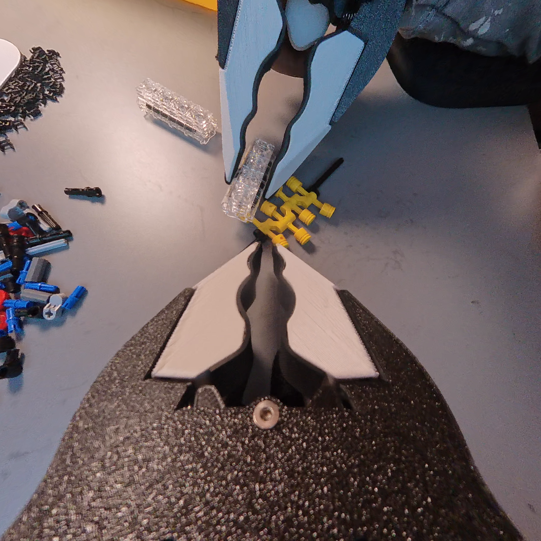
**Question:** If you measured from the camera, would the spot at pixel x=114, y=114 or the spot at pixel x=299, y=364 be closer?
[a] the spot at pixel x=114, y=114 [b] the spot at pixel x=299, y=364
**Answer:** [b] the spot at pixel x=299, y=364

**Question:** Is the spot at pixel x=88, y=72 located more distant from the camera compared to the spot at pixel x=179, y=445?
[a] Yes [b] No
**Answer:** [a] Yes

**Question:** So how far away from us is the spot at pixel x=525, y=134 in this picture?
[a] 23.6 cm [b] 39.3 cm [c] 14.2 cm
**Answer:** [a] 23.6 cm

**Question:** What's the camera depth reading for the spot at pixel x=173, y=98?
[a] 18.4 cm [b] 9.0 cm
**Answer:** [a] 18.4 cm

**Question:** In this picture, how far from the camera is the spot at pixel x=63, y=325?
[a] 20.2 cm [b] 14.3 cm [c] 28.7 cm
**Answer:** [b] 14.3 cm

